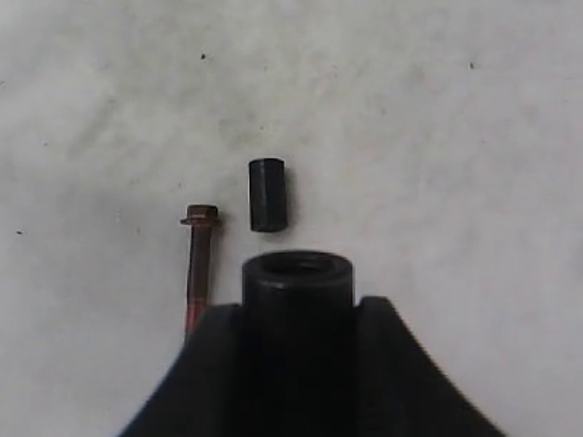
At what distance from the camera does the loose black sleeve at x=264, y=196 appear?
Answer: 35.1 cm.
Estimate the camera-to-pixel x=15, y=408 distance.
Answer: 38.5 cm.
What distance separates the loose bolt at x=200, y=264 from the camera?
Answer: 36.5 cm.
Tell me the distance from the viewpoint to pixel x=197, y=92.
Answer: 38.4 cm.
